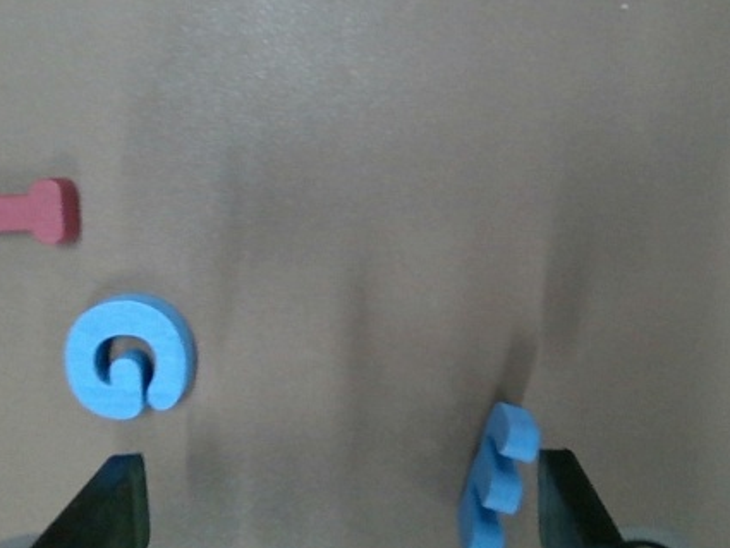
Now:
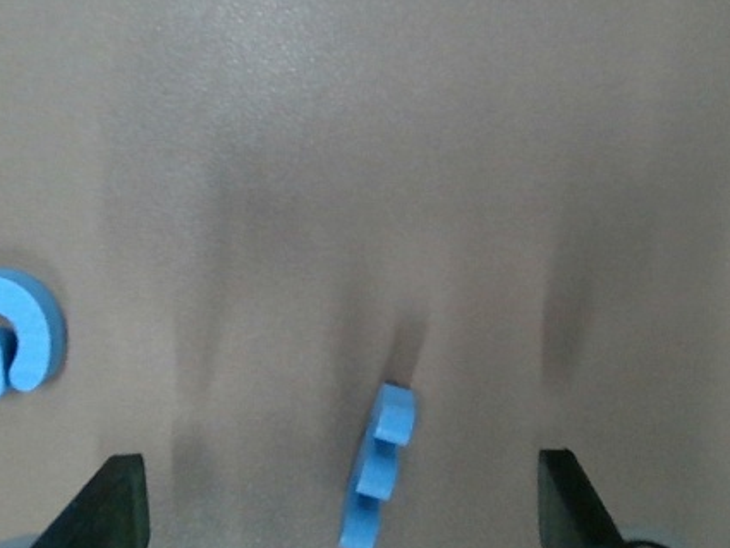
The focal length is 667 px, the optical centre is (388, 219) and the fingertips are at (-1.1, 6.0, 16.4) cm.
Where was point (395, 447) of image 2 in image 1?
[515, 463]
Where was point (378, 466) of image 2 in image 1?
[505, 481]
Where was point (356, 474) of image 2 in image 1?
[476, 489]
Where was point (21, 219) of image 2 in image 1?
[156, 246]
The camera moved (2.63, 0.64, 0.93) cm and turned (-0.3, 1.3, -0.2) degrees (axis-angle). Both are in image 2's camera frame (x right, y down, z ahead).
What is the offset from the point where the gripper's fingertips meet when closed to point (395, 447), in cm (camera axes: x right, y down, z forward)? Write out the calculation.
In image 1: (515, 463)
Lens distortion: small
Corrected for the turn = (515, 463) rotated by (0.3, -1.3, 0.2) degrees = (498, 458)
Disparity in x = 498 - 395 = 103 px
Pixels from centre = 498 - 388 = 110 px
Depth = (focal length × move right - pixels from centre × move ahead) / disparity = (667 × 2.63 - 110 × 0.93) / 103 = (1754.21 - 102.3) / 103 = 1651.91 / 103 = 16.0 cm
Right of the camera = (x - centre x) × depth / focal length = (395 - 388) × 16.0 / 667 = 0.2 cm
Down from the camera = (y - centre y) × depth / focal length = (447 - 219) × 16.0 / 667 = 5.5 cm
Offset = (right, down, depth) - fingertips = (0.2, 5.5, 16.0) - (-1.1, 6.0, 16.4) = (1.3, -0.5, -0.4) cm
Would closing now pinch that exact spot? yes
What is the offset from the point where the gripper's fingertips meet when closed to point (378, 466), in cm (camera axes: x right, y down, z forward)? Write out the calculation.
In image 1: (505, 481)
Lens distortion: small
Corrected for the turn = (505, 481) rotated by (0.3, -1.3, 0.2) degrees = (488, 476)
Disparity in x = 488 - 378 = 110 px
Pixels from centre = 488 - 388 = 100 px
Depth = (focal length × move right - pixels from centre × move ahead) / disparity = (667 × 2.63 - 100 × 0.93) / 110 = (1754.21 - 93) / 110 = 1661.21 / 110 = 15.1 cm
Right of the camera = (x - centre x) × depth / focal length = (378 - 388) × 15.1 / 667 = -0.2 cm
Down from the camera = (y - centre y) × depth / focal length = (466 - 219) × 15.1 / 667 = 5.6 cm
Offset = (right, down, depth) - fingertips = (-0.2, 5.6, 15.1) - (-1.1, 6.0, 16.4) = (0.9, -0.4, -1.3) cm
Would closing now pinch that exact spot? yes
